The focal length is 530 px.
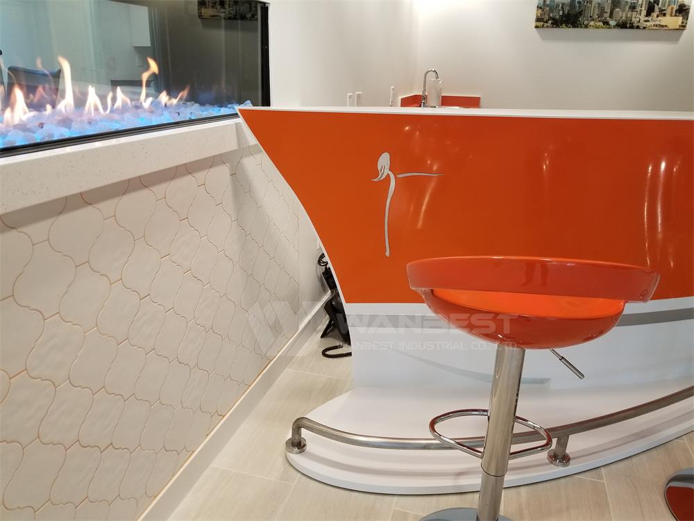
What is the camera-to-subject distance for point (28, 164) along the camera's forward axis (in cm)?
93

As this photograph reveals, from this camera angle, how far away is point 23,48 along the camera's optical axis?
1.02 metres

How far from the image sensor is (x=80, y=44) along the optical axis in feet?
3.85

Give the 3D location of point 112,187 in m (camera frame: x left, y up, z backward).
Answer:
(0.53, 0.16, -1.19)

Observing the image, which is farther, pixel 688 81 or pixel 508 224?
pixel 688 81

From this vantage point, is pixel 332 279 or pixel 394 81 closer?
pixel 332 279

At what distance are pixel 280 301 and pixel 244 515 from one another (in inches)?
35.8

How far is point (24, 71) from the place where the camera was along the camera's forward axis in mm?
1029

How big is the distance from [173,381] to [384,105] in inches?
105

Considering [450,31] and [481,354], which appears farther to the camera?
[450,31]

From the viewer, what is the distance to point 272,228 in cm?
211

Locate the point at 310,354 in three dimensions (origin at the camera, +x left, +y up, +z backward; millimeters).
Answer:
(166, -429, -2408)

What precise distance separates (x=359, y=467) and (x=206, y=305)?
70cm

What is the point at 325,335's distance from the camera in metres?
2.57

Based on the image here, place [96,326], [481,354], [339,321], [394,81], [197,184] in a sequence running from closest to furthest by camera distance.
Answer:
[96,326]
[197,184]
[481,354]
[339,321]
[394,81]

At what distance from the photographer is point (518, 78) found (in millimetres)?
4258

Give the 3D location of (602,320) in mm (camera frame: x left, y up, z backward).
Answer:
(-466, -110, -965)

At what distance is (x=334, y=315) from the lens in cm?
253

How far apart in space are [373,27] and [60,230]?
2.64 metres

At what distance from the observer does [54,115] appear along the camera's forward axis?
1.11 metres

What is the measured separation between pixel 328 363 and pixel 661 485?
1288 millimetres

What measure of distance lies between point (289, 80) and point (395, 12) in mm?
1732

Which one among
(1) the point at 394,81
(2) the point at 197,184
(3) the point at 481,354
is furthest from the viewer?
(1) the point at 394,81
